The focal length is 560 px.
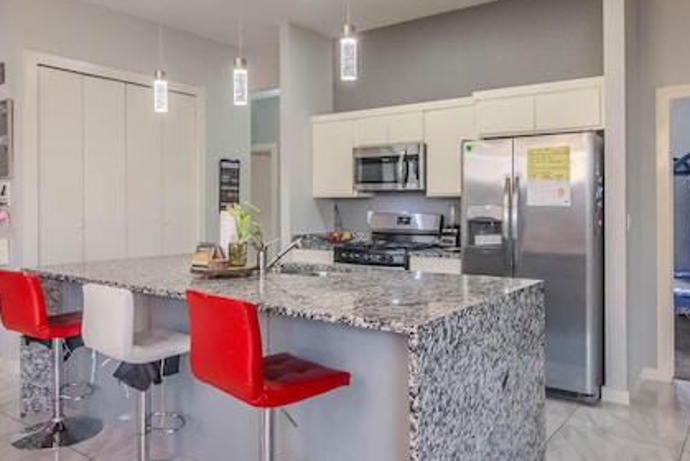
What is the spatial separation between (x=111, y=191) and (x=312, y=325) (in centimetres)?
324

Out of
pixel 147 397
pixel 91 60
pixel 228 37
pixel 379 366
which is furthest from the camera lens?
pixel 228 37

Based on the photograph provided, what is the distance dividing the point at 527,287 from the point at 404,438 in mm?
867

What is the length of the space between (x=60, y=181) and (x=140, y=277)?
7.01 ft

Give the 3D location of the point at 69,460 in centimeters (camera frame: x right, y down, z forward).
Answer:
(-136, 113, 286)

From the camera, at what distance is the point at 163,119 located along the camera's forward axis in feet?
17.2

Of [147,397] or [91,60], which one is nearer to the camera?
[147,397]

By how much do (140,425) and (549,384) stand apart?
2519 mm

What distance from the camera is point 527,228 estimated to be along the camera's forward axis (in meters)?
3.69

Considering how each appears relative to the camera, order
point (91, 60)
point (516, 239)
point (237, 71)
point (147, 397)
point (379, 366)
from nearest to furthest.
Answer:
point (379, 366), point (147, 397), point (237, 71), point (516, 239), point (91, 60)

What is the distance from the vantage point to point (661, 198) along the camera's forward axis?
12.9ft

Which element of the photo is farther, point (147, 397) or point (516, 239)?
point (516, 239)

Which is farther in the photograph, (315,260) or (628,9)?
(315,260)

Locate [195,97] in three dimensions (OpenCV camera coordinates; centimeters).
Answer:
(-147, -131, 549)

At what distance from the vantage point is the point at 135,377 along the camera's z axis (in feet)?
8.02

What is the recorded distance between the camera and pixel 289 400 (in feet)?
6.10

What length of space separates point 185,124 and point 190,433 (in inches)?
133

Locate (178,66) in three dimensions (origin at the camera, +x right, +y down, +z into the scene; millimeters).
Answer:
(-1592, -1579, 5372)

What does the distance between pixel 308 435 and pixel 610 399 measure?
7.45ft

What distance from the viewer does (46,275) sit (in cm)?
321

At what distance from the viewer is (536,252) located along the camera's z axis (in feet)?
12.0

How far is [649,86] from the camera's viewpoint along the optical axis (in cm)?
388

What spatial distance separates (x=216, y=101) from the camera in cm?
571
